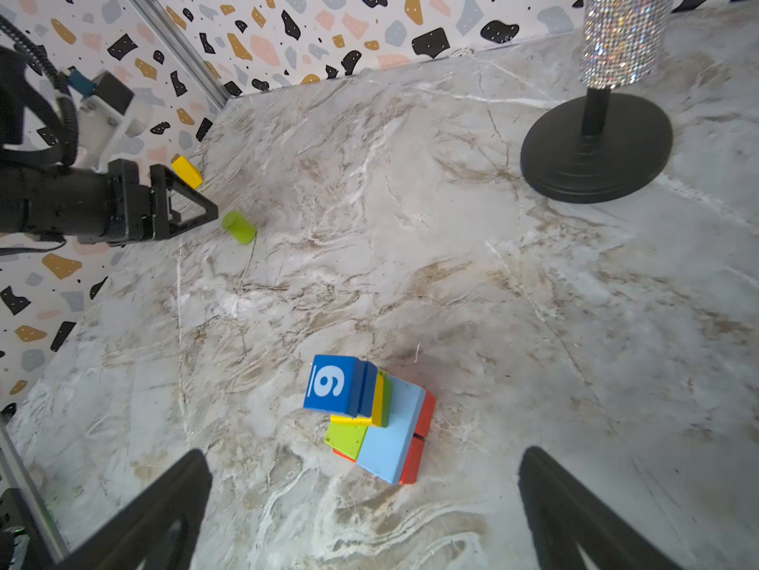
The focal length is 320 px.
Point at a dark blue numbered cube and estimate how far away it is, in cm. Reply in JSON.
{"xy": [338, 373], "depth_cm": 18.4}
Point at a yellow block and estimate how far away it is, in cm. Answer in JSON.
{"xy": [376, 420], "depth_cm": 20.3}
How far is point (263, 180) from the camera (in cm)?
51.7
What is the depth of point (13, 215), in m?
0.239
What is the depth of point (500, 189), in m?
0.322
